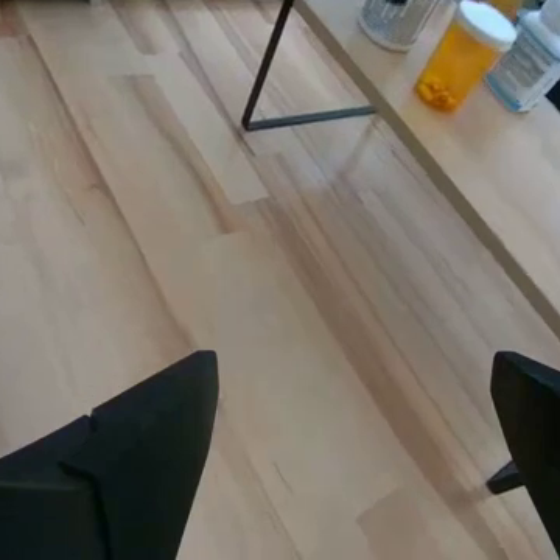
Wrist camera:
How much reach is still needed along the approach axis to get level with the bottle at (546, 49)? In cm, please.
32.4 cm
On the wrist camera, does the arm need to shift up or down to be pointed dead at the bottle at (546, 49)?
up
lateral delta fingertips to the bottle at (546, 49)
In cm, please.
16.7 cm to the right
